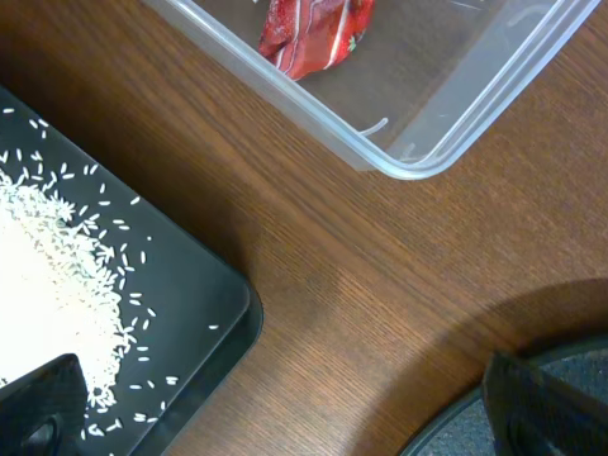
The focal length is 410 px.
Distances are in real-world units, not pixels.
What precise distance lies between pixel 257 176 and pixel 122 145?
0.273 feet

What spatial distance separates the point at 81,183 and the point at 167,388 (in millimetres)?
133

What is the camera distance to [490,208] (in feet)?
0.834

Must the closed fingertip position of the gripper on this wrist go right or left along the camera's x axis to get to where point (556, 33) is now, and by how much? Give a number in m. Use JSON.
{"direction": "right", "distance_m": 0.097}

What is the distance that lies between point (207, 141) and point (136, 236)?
0.070m

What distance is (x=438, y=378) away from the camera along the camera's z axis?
0.257m

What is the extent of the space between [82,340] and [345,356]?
159 millimetres

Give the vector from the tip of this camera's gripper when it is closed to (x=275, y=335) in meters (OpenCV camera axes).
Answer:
(-0.013, 0.031, 0.155)

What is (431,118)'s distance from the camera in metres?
0.249

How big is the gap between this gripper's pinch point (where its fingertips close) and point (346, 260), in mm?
159

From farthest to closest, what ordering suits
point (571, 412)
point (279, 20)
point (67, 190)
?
point (67, 190) → point (279, 20) → point (571, 412)

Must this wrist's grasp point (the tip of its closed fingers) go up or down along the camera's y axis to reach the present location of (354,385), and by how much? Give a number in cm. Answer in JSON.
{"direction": "down", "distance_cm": 6.3}

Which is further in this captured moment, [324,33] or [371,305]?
[371,305]

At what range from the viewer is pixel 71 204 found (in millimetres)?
236

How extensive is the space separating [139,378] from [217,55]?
19.9 centimetres

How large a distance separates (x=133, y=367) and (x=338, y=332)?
0.126m

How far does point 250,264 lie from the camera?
0.814 feet

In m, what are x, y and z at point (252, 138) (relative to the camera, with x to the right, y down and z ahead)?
(-0.031, -0.053, 0.245)

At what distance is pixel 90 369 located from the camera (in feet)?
0.792

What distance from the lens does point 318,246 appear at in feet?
0.819

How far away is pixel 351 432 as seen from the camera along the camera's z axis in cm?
25.5

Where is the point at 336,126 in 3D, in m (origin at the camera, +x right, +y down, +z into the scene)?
(0.011, -0.037, 0.148)

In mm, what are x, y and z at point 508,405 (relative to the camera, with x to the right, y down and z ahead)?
(43, 37, 87)

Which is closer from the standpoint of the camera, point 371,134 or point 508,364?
point 508,364

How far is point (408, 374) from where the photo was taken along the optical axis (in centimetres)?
25.6

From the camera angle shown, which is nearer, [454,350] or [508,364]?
[508,364]

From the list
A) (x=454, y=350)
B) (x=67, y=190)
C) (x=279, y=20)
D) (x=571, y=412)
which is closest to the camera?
(x=571, y=412)
